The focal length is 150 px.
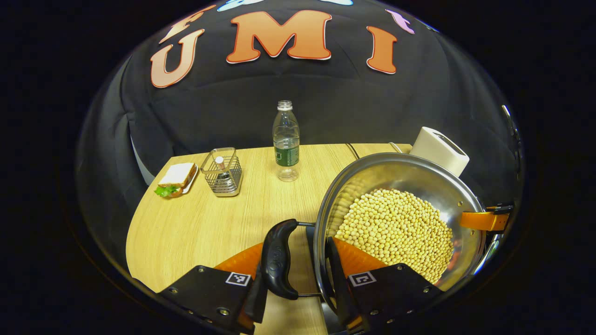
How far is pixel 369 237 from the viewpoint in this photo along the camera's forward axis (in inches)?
5.86

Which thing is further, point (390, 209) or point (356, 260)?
point (390, 209)

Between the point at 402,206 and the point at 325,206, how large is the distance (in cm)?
14.3

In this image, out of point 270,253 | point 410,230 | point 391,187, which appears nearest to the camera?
point 270,253

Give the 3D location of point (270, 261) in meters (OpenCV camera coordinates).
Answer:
(-0.019, 0.071, 0.084)

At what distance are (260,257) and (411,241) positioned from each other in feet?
0.629

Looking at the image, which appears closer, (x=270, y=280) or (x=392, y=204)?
(x=270, y=280)

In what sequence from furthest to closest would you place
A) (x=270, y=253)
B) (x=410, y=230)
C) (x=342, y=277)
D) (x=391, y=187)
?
(x=391, y=187)
(x=410, y=230)
(x=270, y=253)
(x=342, y=277)

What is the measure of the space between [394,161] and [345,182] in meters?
0.094

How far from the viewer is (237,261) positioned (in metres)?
0.083

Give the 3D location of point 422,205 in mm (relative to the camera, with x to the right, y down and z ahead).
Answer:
(204, 67, 175)

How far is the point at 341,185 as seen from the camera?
0.147 meters

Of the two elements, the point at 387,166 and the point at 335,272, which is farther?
the point at 387,166

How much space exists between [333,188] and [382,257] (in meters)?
0.123

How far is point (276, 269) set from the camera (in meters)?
0.078

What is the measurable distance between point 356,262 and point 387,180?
0.163 metres

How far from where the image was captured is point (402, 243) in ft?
0.449

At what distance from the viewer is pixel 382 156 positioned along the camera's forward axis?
0.582 ft

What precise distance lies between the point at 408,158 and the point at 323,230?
6.94 inches

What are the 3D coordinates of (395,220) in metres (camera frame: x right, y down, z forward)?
(0.136, 0.080, 0.164)

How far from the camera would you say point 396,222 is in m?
0.161

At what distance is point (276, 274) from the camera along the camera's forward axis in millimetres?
75

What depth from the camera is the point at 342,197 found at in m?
0.168
